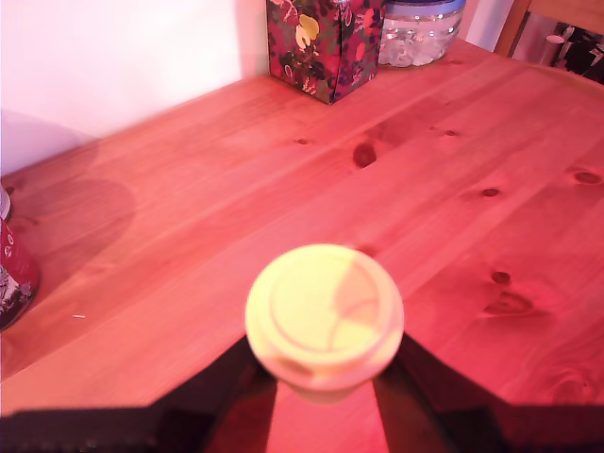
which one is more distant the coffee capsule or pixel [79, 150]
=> pixel [79, 150]
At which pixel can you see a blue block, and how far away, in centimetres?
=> No blue block in view, so I can't say.
